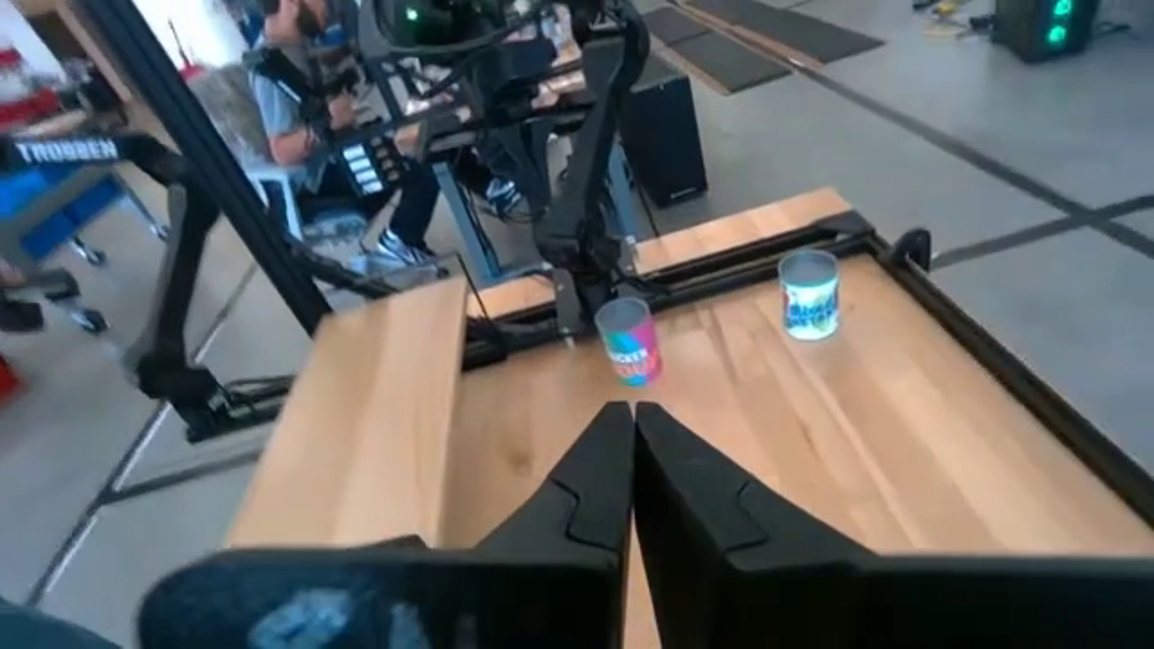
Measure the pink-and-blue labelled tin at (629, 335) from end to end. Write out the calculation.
True size ≈ 10.6 cm
Opposite edges: (615, 300), (648, 382)
Size in the image = √((648 − 615)² + (382 − 300)²) = 88 px
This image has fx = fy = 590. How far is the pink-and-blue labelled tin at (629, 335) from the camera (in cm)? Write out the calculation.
Depth = focal length × true size ÷ size in the image = 590 × 10.6 ÷ 88 = 71.1 cm
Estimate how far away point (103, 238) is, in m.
4.979
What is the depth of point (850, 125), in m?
2.963
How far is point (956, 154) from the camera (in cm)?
249.3
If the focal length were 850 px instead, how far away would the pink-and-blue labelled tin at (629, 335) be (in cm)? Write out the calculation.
Depth = focal length × true size ÷ size in the image = 850 × 10.6 ÷ 88 = 102.4 cm
